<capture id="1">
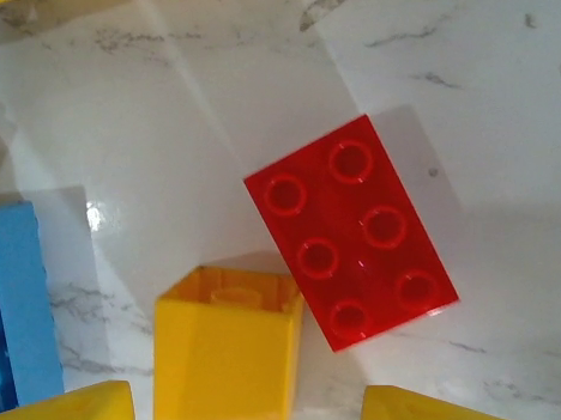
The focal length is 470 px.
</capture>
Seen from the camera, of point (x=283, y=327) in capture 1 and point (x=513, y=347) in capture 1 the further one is point (x=513, y=347) in capture 1.
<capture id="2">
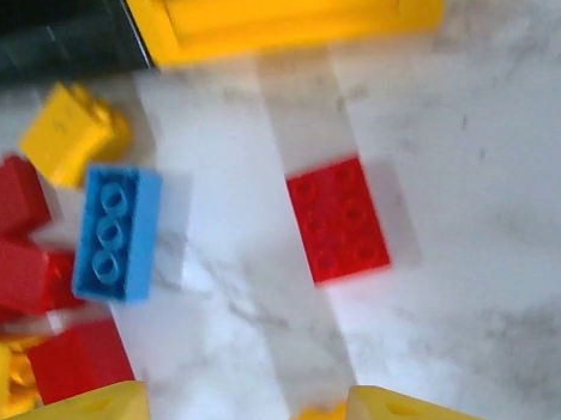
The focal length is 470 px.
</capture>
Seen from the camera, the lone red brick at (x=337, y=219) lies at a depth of 0.191m.
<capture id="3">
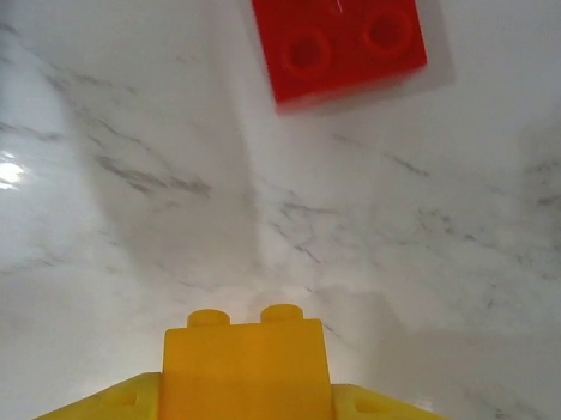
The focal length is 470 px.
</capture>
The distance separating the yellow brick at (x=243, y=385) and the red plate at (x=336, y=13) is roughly 0.073m.
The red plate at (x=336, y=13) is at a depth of 0.095m.
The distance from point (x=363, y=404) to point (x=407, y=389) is 0.048m.
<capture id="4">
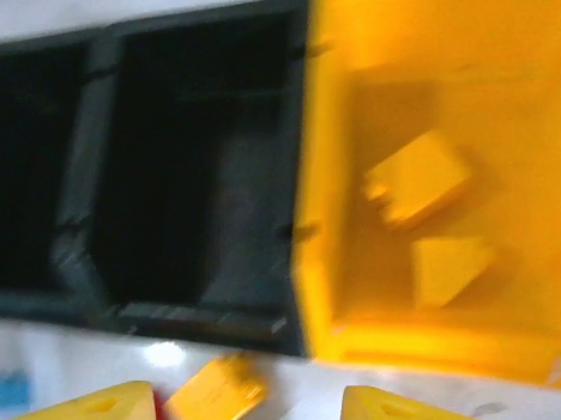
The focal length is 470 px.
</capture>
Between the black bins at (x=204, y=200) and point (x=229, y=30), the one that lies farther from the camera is the black bins at (x=204, y=200).
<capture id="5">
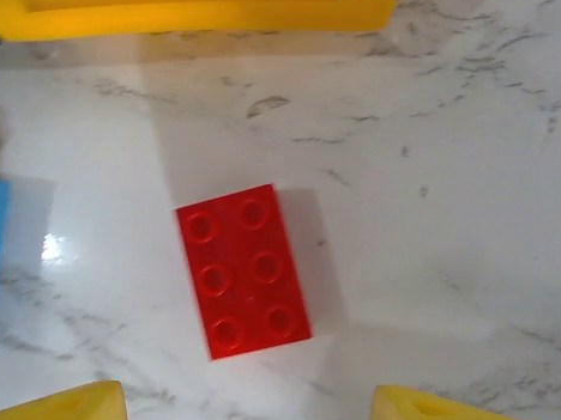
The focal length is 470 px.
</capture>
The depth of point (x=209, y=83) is 0.166m.
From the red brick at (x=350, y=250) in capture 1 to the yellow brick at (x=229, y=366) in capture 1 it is 0.038m.
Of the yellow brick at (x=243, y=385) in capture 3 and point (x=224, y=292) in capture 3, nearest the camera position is the yellow brick at (x=243, y=385) in capture 3.
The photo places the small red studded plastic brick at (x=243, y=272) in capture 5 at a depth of 0.138m.
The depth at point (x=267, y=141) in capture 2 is 0.224m.
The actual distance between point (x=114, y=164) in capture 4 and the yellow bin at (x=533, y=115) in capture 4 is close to 0.233m.
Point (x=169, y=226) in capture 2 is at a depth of 0.234m.
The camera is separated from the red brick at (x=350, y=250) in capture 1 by 0.108m.
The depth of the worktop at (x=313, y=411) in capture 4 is 0.258m.
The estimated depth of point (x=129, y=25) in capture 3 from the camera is 0.116m.
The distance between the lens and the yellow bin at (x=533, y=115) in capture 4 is 0.269m.
